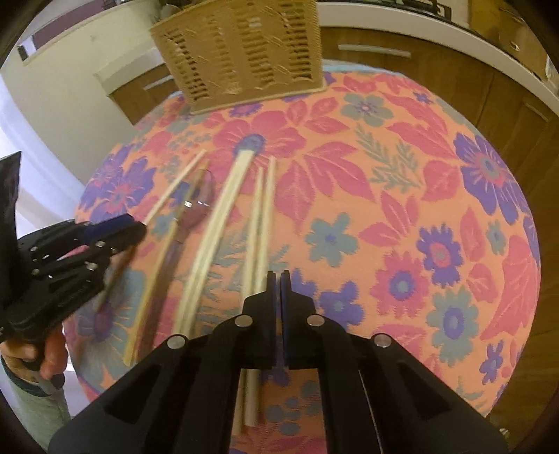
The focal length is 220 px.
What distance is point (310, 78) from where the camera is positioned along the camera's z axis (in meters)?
0.209

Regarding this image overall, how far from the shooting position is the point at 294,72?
0.201 meters

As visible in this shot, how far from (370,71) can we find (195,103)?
258 mm

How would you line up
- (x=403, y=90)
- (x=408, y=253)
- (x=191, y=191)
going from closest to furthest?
(x=408, y=253), (x=191, y=191), (x=403, y=90)

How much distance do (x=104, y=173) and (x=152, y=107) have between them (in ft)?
1.161

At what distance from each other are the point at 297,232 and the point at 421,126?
0.179m

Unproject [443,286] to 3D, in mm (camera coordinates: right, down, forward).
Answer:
(109, 39, 107)

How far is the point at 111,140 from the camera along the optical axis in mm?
459

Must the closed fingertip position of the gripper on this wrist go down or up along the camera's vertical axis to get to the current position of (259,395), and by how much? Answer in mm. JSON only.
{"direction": "down", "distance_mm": 66}

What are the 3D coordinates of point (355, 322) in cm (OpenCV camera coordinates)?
(4.5, 5.6, 11.2)

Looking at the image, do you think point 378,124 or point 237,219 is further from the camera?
point 378,124

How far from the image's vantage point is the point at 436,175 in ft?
0.472

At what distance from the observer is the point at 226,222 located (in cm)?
15.8

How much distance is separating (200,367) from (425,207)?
0.168m

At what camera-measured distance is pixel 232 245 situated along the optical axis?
5.88 inches

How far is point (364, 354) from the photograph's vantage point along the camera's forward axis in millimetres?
62

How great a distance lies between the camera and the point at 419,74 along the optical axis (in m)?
0.284

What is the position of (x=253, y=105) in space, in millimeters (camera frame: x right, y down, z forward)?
(-30, -147, 229)

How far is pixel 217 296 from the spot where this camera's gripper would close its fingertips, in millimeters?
43

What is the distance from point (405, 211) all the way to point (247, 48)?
8.72 inches

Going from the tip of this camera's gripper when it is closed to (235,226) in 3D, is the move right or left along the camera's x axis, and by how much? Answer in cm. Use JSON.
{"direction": "left", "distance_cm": 3.3}

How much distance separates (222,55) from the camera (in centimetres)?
17.5

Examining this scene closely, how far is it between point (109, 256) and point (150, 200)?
0.261ft

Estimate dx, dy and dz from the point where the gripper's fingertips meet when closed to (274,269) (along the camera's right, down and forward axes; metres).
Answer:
(-0.004, -0.009, 0.007)

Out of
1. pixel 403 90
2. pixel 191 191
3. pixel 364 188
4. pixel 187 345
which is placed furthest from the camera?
pixel 403 90

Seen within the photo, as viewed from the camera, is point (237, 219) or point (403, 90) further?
point (403, 90)
